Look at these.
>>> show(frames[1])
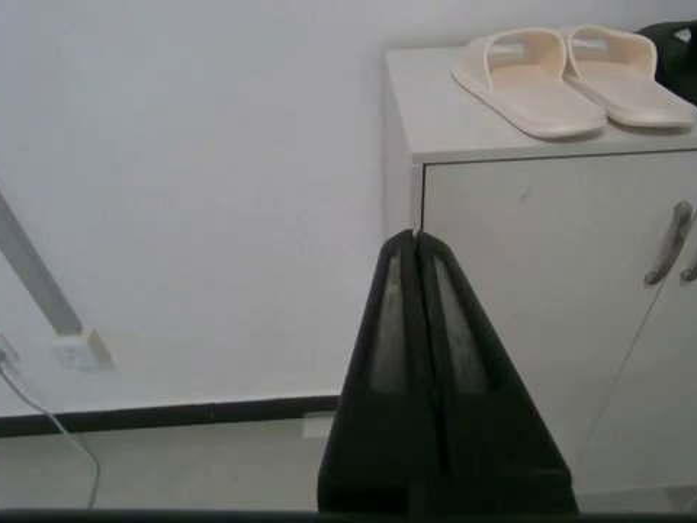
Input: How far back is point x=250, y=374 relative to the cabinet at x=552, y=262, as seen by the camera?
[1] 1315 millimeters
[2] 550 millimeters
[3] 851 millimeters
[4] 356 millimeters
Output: 2
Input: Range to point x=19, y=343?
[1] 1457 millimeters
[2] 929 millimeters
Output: 2
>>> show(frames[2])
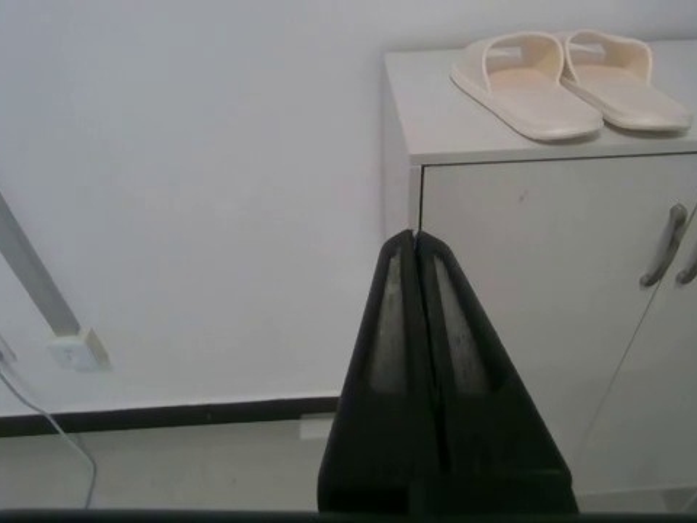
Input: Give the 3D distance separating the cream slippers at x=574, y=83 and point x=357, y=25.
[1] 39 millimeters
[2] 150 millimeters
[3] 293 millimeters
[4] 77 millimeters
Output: 3
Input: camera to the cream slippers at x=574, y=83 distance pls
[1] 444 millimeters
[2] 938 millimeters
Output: 1
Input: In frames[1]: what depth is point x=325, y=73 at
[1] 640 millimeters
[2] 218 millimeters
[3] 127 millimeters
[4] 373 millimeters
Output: 1
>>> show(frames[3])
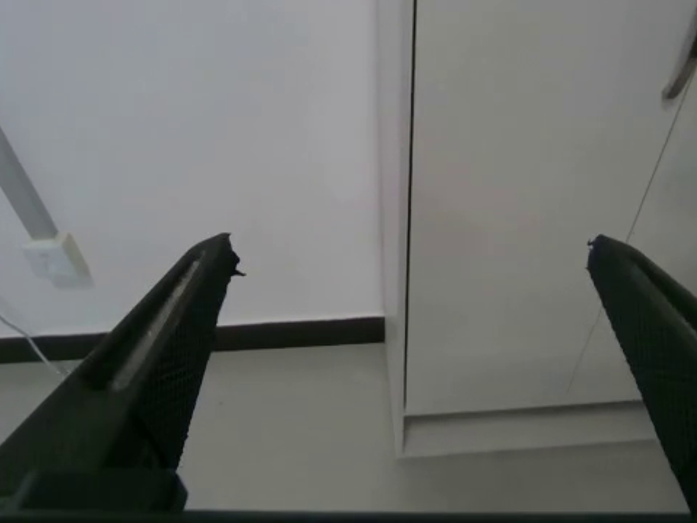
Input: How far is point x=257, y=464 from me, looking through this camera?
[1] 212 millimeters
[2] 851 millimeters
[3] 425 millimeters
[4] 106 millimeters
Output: 2
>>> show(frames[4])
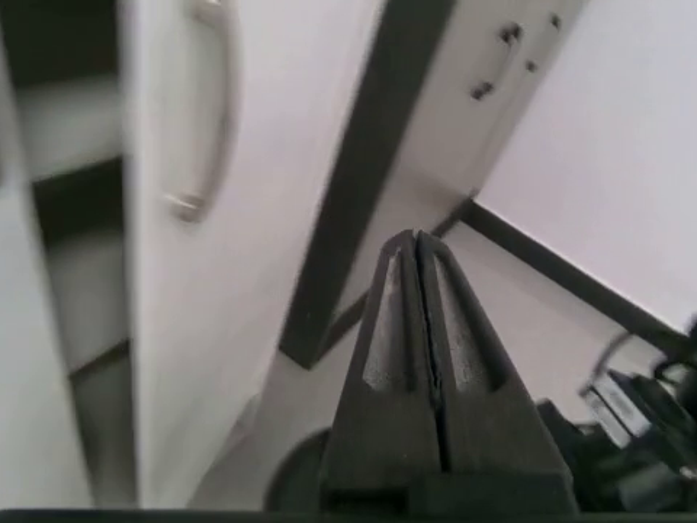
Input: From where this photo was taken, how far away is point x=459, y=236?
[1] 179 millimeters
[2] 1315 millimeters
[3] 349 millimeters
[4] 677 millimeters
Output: 2
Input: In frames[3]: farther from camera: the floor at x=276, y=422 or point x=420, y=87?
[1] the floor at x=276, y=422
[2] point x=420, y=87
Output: 1
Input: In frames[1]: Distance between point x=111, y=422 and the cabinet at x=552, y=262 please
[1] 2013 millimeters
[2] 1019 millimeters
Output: 2
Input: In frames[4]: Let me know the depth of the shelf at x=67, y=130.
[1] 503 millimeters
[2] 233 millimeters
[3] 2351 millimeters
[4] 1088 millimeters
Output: 2
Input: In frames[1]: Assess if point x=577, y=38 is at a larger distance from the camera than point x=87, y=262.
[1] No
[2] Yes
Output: 1
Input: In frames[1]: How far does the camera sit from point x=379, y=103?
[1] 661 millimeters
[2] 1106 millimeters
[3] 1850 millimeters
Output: 1
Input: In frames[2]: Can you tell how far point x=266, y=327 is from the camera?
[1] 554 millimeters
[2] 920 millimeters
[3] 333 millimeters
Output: 2
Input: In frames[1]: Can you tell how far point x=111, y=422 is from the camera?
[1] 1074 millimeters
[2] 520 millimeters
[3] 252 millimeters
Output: 1
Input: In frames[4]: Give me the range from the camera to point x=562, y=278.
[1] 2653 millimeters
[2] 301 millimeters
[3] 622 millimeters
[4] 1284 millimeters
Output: 4
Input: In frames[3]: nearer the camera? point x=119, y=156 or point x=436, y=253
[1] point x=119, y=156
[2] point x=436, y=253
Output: 2
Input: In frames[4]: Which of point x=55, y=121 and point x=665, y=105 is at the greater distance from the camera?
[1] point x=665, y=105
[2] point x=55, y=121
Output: 1
